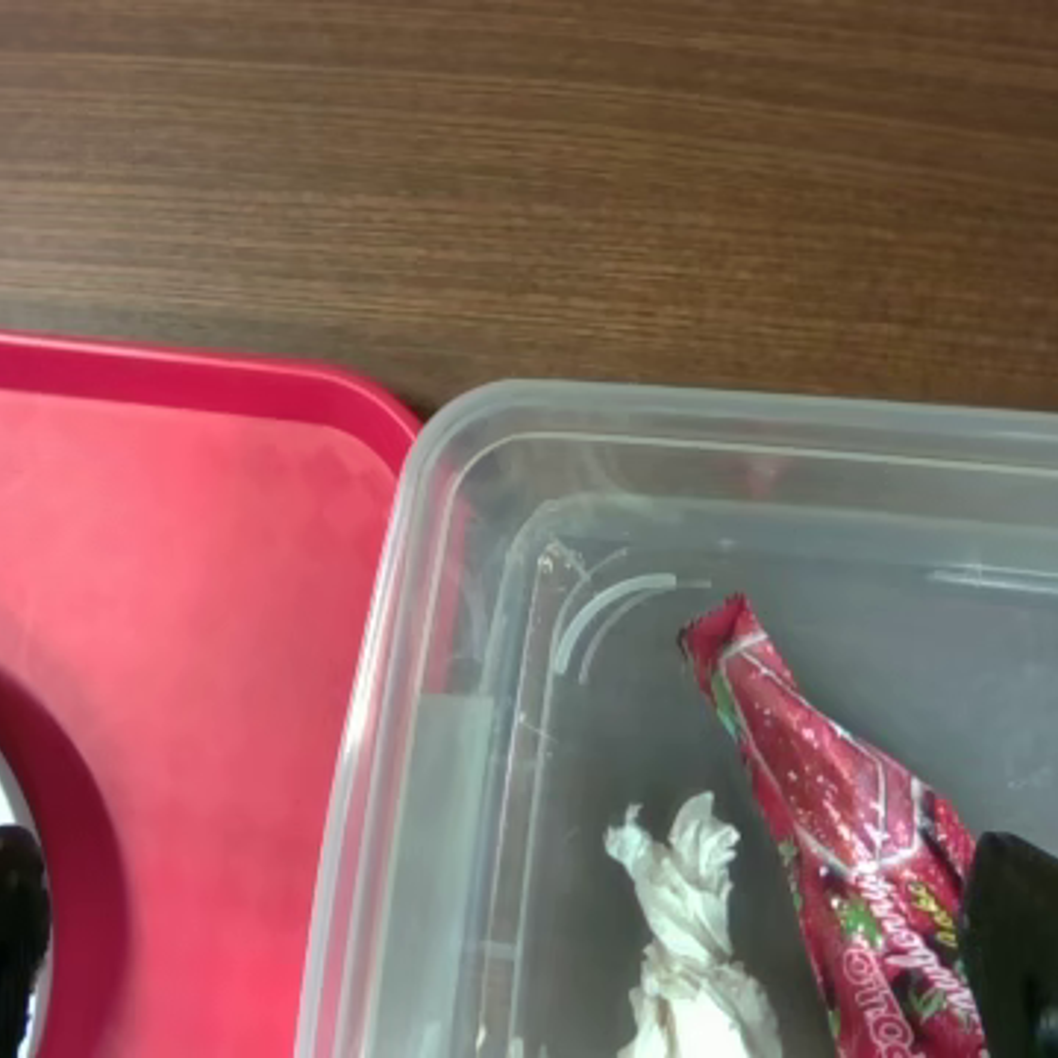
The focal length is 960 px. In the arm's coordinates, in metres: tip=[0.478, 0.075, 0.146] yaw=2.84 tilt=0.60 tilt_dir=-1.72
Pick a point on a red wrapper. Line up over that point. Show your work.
Red wrapper: at (874, 839)
Going straight down, the gripper lands at: (565, 761)
Offset right in the picture: about 0.070 m
Offset up in the picture: about -0.015 m
Picture right, in the arm's axes = (cos(yaw), sin(yaw)) = (cos(2.84), sin(2.84)) = (-0.955, 0.297)
Picture up, in the arm's axes = (-sin(yaw), cos(yaw)) = (-0.297, -0.955)
Move = offset right * picture right + offset up * picture up = 0.070 * (-0.955, 0.297) + (-0.015) * (-0.297, -0.955) = (-0.062, 0.035) m
Target = tip + move = (0.478, 0.075) + (-0.062, 0.035) = (0.416, 0.110) m
Length of the move = sqrt((-0.062)^2 + 0.035^2) = 0.071 m
Lined up to begin with (within 0.02 m)? 0.071 >= 0.02, so no
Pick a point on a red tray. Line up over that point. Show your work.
Red tray: at (77, 512)
Going straight down, the gripper lands at: (565, 761)
Offset right in the picture: about -0.139 m
Offset up in the picture: about 0.067 m
Picture right, in the arm's axes = (cos(yaw), sin(yaw)) = (cos(2.84), sin(2.84)) = (-0.955, 0.297)
Picture up, in the arm's axes = (-sin(yaw), cos(yaw)) = (-0.297, -0.955)
Move = offset right * picture right + offset up * picture up = -0.139 * (-0.955, 0.297) + 0.067 * (-0.297, -0.955) = (0.113, -0.105) m
Target = tip + move = (0.478, 0.075) + (0.113, -0.105) = (0.591, -0.030) m
Length of the move = sqrt(0.113^2 + (-0.105)^2) = 0.154 m
Lined up to begin with (within 0.02 m)? 0.154 >= 0.02, so no
